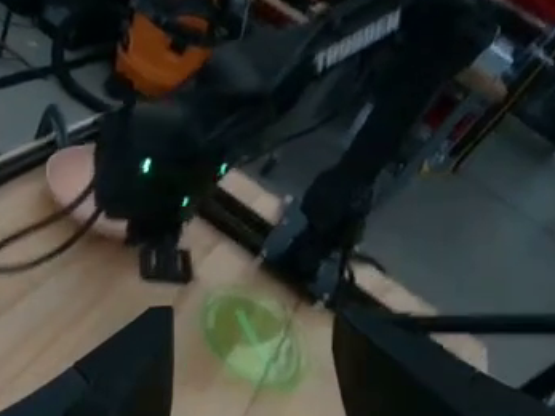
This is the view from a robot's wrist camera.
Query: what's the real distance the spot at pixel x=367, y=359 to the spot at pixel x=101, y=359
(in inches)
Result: Around 2 inches.
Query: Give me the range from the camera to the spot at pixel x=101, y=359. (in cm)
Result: Around 7 centimetres.
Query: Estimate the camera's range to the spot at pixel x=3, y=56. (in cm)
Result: Around 254 centimetres.
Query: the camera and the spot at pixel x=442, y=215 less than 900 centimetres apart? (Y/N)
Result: Y.
